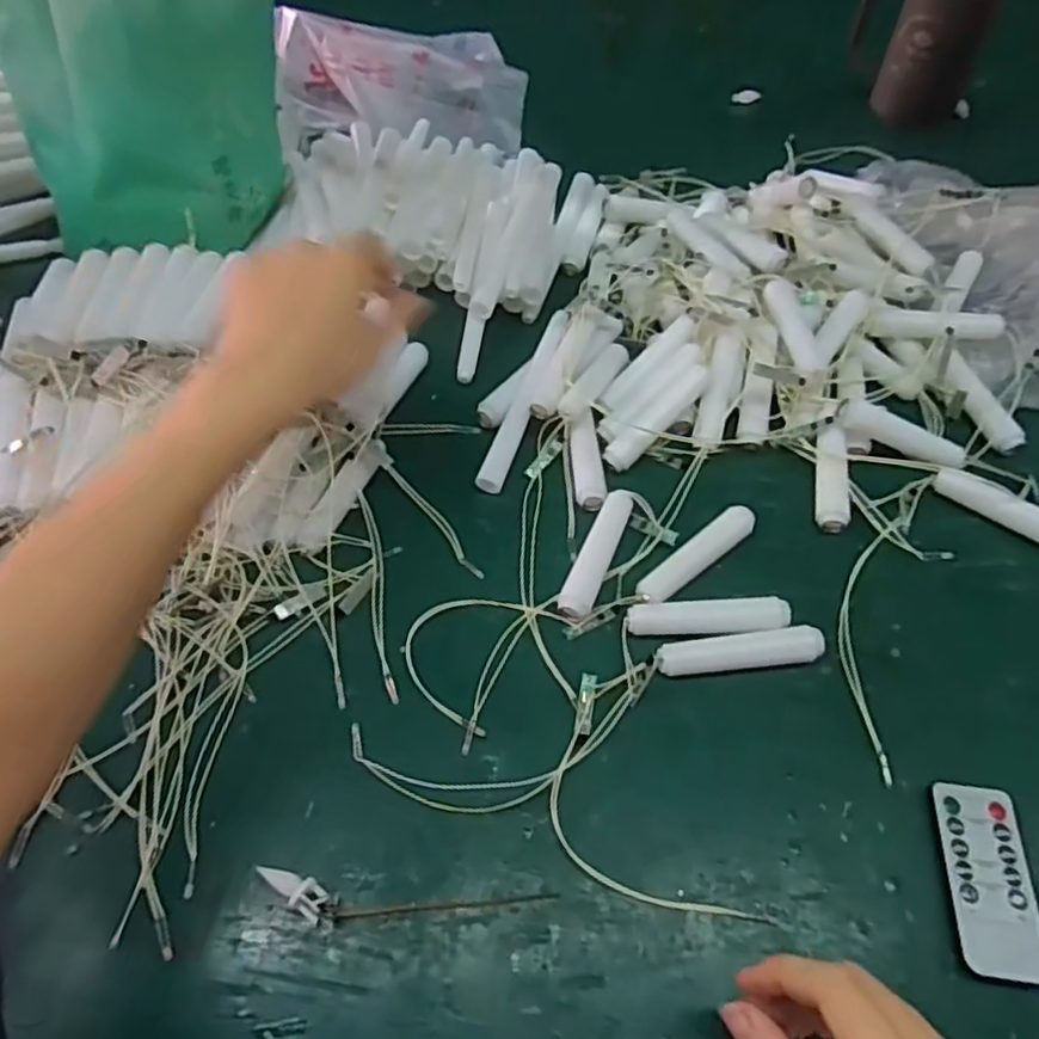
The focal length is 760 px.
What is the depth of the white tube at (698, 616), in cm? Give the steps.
Endpoints: (625, 622), (791, 613)
Real size ≈ 9.4 cm
Apparent size = √((791 - 625)² + (622 - 613)²) = 166 px
Distance from the camera = focal length · real size / apparent size = 760 · 9.4 / 166 = 43.0 cm
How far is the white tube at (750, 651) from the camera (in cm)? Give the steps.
Endpoints: (655, 664), (825, 641)
Real size ≈ 9.4 cm
Apparent size = √((825 - 655)² + (664 - 641)²) = 172 px
Distance from the camera = focal length · real size / apparent size = 760 · 9.4 / 172 = 41.5 cm
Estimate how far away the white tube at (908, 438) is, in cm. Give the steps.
Endpoints: (839, 410), (965, 459)
Real size ≈ 8.8 cm
Apparent size = √((965 - 839)² + (459 - 410)²) = 135 px
Distance from the camera = focal length · real size / apparent size = 760 · 8.8 / 135 = 49.5 cm
